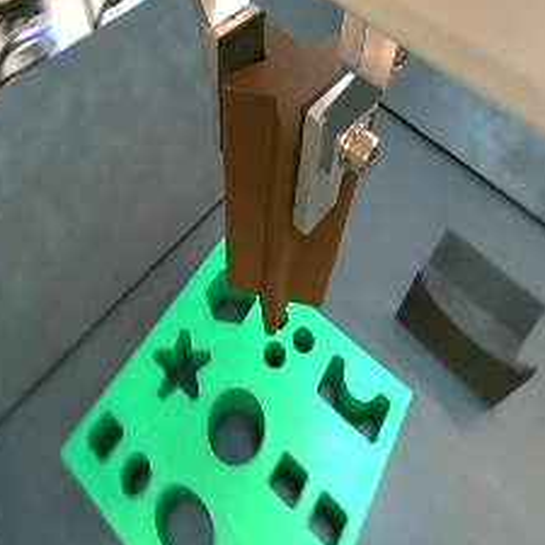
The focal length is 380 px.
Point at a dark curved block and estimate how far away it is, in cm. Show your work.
Pixel: (475, 311)
Opposite edges: (441, 359), (509, 278)
Size in pixels = sqrt((509 - 441)^2 + (359 - 278)^2) = 106 px
Real size ≈ 11.3 cm
Depth = focal length * real size / size in pixels = 380 * 11.3 / 106 = 40.5 cm
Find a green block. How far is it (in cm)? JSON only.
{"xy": [163, 429], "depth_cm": 33.5}
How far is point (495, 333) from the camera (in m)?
0.426
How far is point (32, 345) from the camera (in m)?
0.396
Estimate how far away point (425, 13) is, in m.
0.067
